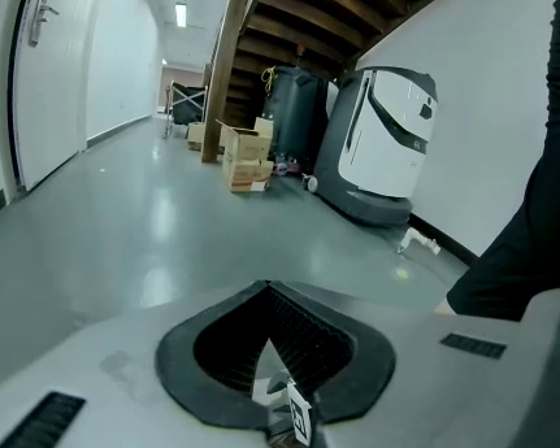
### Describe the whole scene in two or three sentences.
The view is along an indoor hallway with a smooth grey floor and white walls. Cardboard boxes, a dark bin and a large white and dark grey machine sit by the underside of a wooden staircase on the right. Part of the gripper fills the bottom of the view, and a person's dark-clothed leg shows at the right edge.

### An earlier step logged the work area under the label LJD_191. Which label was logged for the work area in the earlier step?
LJD_191

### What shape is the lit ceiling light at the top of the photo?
A long, narrow rectangle

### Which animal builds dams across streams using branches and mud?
The beaver

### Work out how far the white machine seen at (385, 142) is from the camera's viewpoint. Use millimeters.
1069 mm

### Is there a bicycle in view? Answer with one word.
No

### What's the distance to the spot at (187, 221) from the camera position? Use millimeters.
901 mm

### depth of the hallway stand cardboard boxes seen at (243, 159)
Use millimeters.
1318 mm

